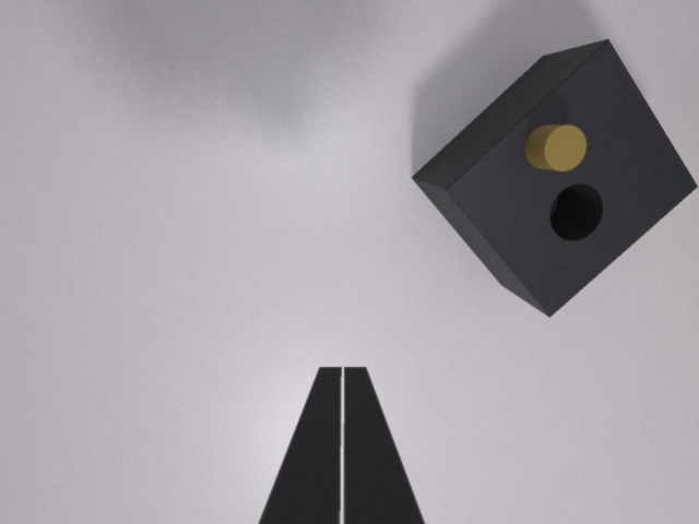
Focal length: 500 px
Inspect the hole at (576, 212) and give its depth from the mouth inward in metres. 0.03m
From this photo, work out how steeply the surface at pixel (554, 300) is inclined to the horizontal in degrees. 0 degrees
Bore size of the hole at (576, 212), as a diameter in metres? 0.02m
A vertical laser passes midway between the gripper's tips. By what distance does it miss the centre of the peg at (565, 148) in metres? 0.09m
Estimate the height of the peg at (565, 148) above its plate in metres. 0.01m
